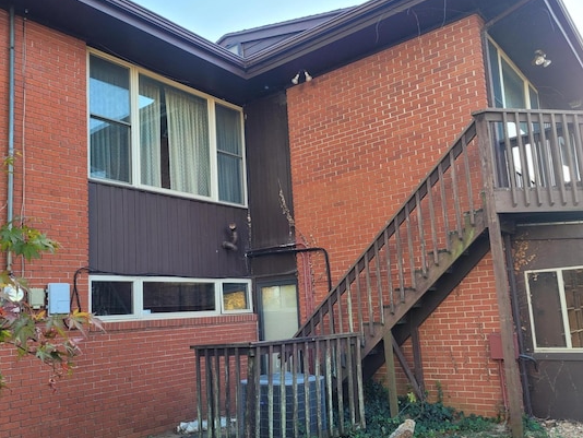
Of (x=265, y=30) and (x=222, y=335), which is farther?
(x=265, y=30)

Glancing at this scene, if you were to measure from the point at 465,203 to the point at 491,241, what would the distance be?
1.10m

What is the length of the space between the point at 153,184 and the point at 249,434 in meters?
3.87

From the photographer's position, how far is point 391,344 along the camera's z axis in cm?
621

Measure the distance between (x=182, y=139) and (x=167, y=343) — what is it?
3.08 meters

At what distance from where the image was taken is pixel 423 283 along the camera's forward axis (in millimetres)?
5957

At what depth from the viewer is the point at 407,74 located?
7311mm

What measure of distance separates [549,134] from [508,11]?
196 cm

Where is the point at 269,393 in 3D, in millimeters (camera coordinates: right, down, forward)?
(-219, 1714, 5026)

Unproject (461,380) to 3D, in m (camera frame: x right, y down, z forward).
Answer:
(2.11, 2.01, 6.32)

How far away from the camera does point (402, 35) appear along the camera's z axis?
7365mm

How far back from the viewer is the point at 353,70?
796 cm

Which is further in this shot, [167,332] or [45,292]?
[167,332]

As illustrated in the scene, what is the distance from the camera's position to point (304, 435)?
5.10m

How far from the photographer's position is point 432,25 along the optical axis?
23.3ft

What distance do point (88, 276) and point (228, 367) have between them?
2315mm

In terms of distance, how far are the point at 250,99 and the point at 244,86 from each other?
461 millimetres

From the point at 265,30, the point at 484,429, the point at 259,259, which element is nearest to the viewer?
the point at 484,429

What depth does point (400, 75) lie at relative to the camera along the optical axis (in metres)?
7.40

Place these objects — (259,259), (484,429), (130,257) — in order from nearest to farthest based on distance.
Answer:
(484,429), (130,257), (259,259)

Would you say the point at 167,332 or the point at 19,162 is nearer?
the point at 19,162

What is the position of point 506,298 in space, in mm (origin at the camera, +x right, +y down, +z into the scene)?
(2284, 849, 5428)

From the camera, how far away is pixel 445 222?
5853mm
